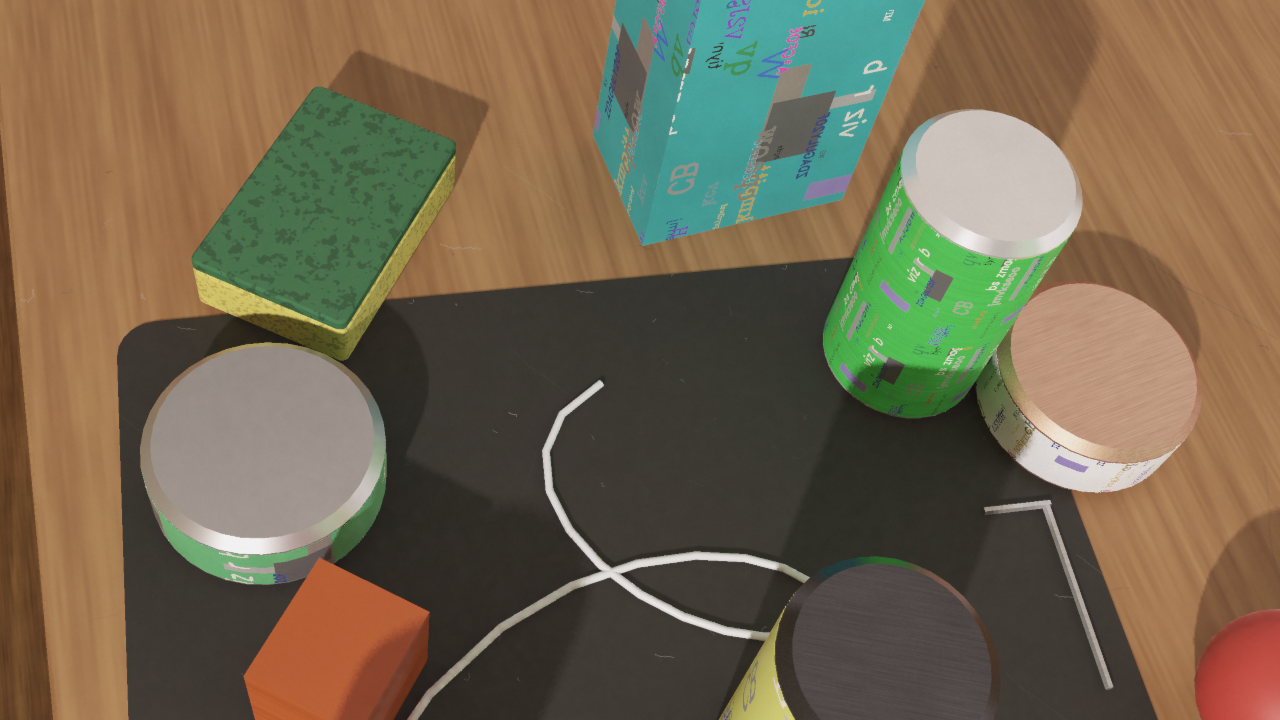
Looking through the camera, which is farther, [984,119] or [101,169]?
[101,169]

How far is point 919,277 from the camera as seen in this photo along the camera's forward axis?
530 mm

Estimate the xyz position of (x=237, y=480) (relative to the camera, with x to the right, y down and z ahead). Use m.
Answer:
(-0.140, 0.042, 0.514)

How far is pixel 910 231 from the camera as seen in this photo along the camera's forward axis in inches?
20.48

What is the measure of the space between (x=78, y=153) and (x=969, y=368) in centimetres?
37.6

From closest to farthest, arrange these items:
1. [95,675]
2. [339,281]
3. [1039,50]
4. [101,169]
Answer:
[95,675], [339,281], [101,169], [1039,50]

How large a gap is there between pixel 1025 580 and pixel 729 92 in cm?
22.1

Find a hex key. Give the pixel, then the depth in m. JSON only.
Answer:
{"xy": [1068, 573], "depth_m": 0.577}

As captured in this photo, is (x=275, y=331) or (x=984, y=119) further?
(x=275, y=331)

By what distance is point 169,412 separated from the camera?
20.63 inches

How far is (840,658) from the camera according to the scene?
41.8 cm

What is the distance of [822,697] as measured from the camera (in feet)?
1.348

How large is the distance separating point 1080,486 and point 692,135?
0.208 meters

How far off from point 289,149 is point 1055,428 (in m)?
0.323

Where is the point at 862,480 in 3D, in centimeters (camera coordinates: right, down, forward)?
(8.8, 4.8, 58.9)

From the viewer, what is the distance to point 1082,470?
0.582 m

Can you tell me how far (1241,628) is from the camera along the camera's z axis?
532 millimetres

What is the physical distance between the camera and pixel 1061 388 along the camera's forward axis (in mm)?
583
